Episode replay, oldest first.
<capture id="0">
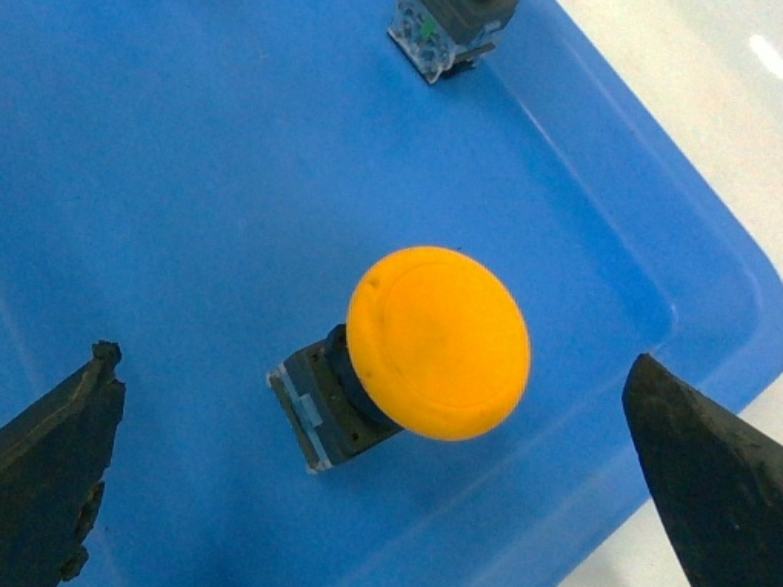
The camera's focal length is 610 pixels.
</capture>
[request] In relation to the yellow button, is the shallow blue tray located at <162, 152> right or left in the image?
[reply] left
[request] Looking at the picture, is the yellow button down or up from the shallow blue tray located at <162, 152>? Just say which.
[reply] down
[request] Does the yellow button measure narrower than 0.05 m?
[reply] yes
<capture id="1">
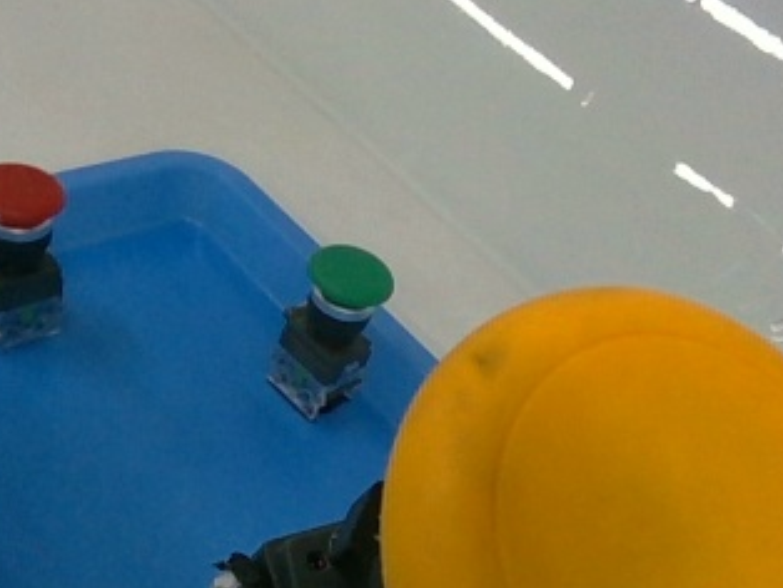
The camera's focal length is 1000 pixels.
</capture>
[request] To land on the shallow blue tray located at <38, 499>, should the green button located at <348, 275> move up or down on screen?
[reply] down
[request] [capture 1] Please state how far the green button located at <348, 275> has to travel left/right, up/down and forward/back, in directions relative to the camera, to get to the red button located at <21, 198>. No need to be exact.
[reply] 0.13 m to the left, 0.03 m up, 0.03 m back
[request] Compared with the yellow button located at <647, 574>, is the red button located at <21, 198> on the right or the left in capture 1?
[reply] left
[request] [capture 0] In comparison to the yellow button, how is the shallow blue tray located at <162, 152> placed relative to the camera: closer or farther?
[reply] farther
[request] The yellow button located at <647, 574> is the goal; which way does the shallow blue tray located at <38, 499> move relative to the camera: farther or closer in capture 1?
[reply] closer
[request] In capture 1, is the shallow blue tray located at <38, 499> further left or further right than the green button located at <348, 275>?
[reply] left
